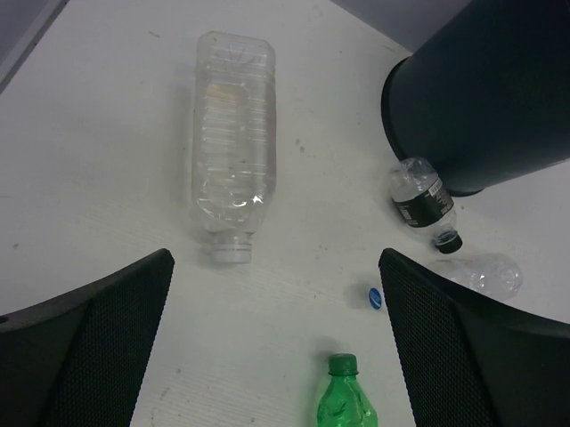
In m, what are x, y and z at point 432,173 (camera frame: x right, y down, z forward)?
(0.174, -0.052, 0.424)

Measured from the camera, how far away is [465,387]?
75 mm

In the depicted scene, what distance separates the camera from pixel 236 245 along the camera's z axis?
375 millimetres

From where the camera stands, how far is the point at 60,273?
323 millimetres

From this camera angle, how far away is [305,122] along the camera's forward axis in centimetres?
44.5

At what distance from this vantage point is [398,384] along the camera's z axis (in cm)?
41.8

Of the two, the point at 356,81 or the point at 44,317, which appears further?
the point at 356,81

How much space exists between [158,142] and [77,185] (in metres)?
0.09

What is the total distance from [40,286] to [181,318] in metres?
0.13

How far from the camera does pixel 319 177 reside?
43.7 centimetres

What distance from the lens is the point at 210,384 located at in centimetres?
34.8

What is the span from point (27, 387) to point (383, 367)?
410 mm

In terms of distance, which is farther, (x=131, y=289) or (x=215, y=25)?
(x=215, y=25)

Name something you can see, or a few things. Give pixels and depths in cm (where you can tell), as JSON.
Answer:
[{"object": "clear bottle", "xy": [234, 148]}, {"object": "green bottle", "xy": [342, 396], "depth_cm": 35.7}, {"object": "bin", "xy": [481, 89], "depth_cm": 35.3}, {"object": "black-capped bottle", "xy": [426, 203], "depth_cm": 41.7}]

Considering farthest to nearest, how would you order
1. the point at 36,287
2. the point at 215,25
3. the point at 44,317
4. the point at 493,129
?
the point at 215,25
the point at 493,129
the point at 36,287
the point at 44,317

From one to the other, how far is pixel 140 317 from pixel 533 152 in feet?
1.33

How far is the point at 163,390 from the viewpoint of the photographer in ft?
1.09

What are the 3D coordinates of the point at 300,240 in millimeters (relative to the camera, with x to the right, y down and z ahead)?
(12, 29, 412)
